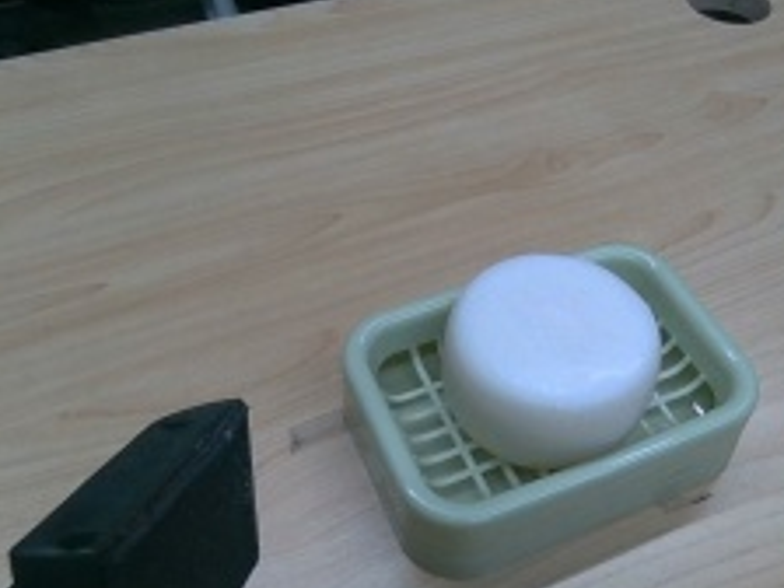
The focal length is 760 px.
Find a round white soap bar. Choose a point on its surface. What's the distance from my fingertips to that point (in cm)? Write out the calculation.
Where the fingertips would meet: pixel (523, 453), depth ≈ 11.4 cm
Round white soap bar: pixel (554, 355), depth ≈ 22.0 cm
Forward = object depth - fingertip depth = 22.0 - 11.4 = 10.6 cm
Right of the fingertips ≈ 1.8 cm
Down from the fingertips ≈ -2.1 cm
Straight-line distance = sqrt(forward^2 + right^2 + down^2) = sqrt(10.6^2 + 1.8^2 + (-2.1)^2) = 11.0 cm
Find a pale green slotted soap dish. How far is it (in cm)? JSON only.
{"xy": [537, 505], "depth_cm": 21.7}
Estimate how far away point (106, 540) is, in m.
0.066
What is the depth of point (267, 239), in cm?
31.4
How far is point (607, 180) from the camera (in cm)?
34.5
